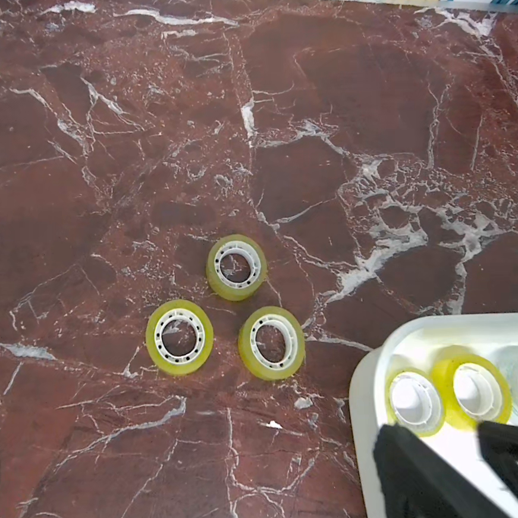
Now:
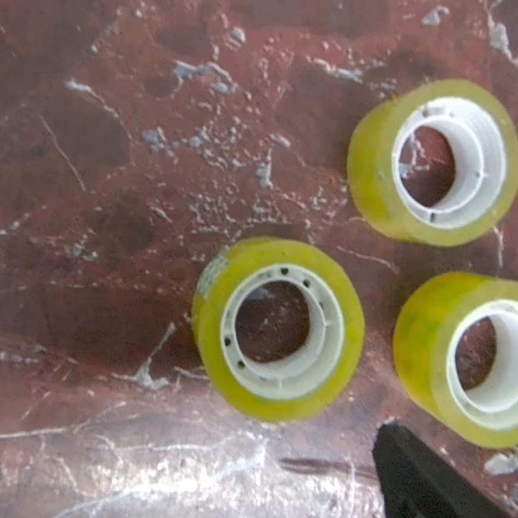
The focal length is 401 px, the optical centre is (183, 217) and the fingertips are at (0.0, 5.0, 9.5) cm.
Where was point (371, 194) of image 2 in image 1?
[212, 280]
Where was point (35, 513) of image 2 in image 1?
[79, 444]
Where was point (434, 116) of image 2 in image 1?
[232, 248]
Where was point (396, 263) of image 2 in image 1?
[234, 311]
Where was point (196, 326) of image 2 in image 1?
[148, 345]
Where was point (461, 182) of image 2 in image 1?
[251, 272]
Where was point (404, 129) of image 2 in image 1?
[218, 254]
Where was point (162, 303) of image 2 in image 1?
[133, 338]
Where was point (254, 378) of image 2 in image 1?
[173, 360]
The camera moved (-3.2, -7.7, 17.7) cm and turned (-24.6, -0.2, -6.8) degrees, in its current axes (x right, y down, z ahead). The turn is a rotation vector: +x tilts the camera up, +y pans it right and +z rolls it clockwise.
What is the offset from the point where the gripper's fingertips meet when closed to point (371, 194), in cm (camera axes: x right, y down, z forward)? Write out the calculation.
In image 1: (212, 280)
Lens distortion: small
Without the rotation = (212, 280) rotated by (24.6, 0.2, 6.8) degrees = (217, 108)
Shift in x = 217 - 371 = -154 px
Pixels from centre = 217 - 183 = 34 px
Depth = (focal length · move right - pixels from centre · move ahead) / shift = (401 · (-3.2) - 34 · 17.7) / (-154) = (-1283.2 - 601.8) / (-154) = -1885 / (-154) = 12.2 cm
Right of the camera = (x - centre x) · depth / focal length = (371 - 183) · 12.2 / 401 = 5.7 cm
Down from the camera = (y - centre y) · depth / focal length = (194 - 217) · 12.2 / 401 = -0.7 cm
From the fingertips = (right, down, depth) - fingertips = (5.7, -0.7, 12.2) - (0.0, 5.0, 9.5) = (5.7, -5.7, 2.7) cm
Between the fingers? no
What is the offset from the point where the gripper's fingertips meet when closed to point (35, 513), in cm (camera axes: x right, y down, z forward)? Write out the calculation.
In image 1: (79, 444)
Lens distortion: small
Without the rotation = (79, 444) rotated by (24.6, 0.2, 6.8) degrees = (80, 240)
Shift in y = 240 - 513 = -273 px
Pixels from centre = 240 - 217 = 23 px
Depth = (focal length · move down - pixels from centre · move ahead) / shift = (401 · (-7.7) - 23 · 17.7) / (-273) = (-3087.7 - 407.1) / (-273) = -3494.8 / (-273) = 12.8 cm
Right of the camera ≈ -4.7 cm
Down from the camera ≈ 8.9 cm
From the fingertips = (right, down, depth) - fingertips = (-4.7, 8.9, 12.8) - (0.0, 5.0, 9.5) = (-4.7, 3.9, 3.3) cm
Between the fingers? no
